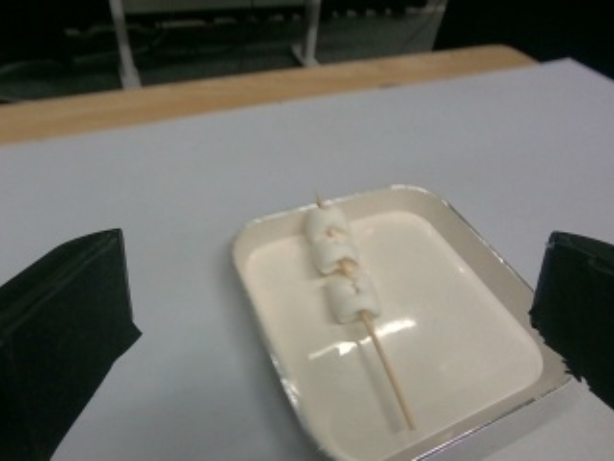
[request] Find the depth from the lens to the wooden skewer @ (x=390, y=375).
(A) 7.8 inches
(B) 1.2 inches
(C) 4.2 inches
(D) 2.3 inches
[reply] A
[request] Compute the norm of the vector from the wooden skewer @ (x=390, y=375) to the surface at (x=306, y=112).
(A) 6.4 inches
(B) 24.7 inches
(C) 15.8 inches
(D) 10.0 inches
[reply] D
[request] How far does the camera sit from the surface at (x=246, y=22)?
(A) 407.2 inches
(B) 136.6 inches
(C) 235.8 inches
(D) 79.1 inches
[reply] D
